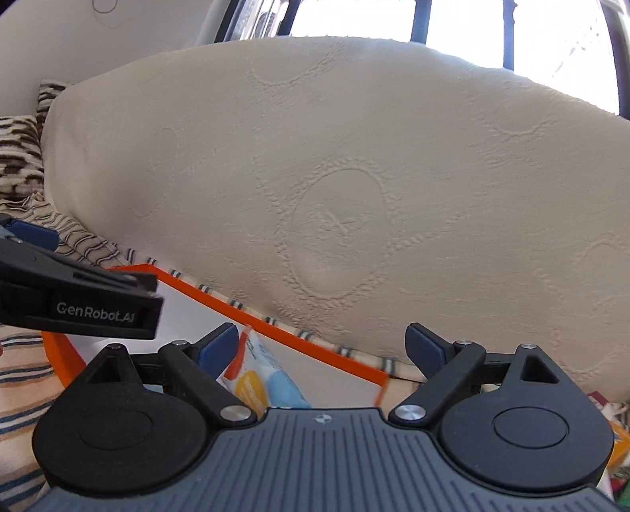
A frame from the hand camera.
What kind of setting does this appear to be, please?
It appears to be indoors, in a room with a bright barred window and striped fabric laid out below it.
Can you tell if the point at (212, 37) is closer to the camera than the point at (459, 95)? Answer yes or no.
no
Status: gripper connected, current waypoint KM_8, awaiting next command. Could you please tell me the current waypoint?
The current waypoint is KM_8.
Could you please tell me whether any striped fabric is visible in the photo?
Yes, there is.
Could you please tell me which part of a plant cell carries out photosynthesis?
Photosynthesis takes place in the chloroplasts.
Which is nearest the camera out of the point at (455, 35) and the point at (262, 383)?
the point at (262, 383)
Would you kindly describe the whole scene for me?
A black and blue-grey gripper is in the foreground, with another dark device marked GenRobot.AI at the left. Beyond it are a white panel with an orange border, a colourful item that looks like plastic packaging, and striped fabric. A large cream cushioned object with an embossed oval pattern fills much of the background, beneath a bright barred window.
